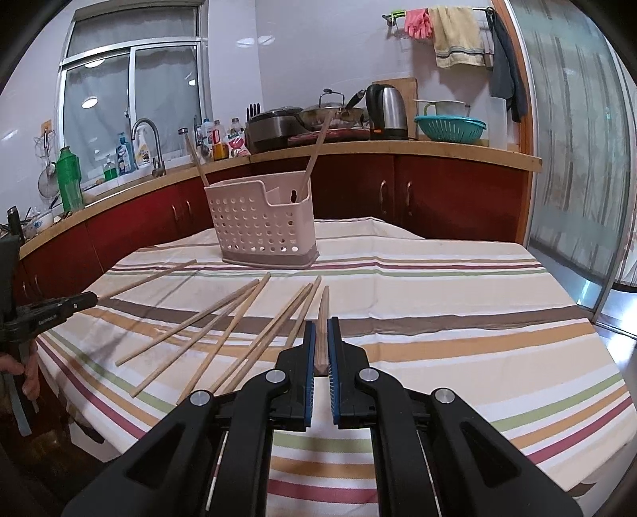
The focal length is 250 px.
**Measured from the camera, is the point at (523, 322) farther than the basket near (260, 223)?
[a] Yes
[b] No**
b

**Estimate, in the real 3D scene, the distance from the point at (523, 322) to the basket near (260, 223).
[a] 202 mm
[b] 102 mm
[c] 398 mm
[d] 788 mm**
c

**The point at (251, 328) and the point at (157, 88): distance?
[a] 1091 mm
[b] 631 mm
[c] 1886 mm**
c

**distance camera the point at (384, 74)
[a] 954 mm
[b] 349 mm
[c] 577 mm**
a

